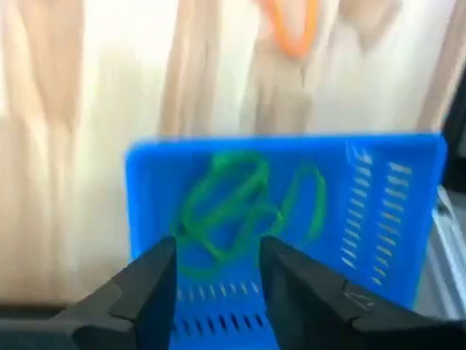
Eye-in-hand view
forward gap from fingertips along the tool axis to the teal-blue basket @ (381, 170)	9.0 centimeters
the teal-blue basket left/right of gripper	right
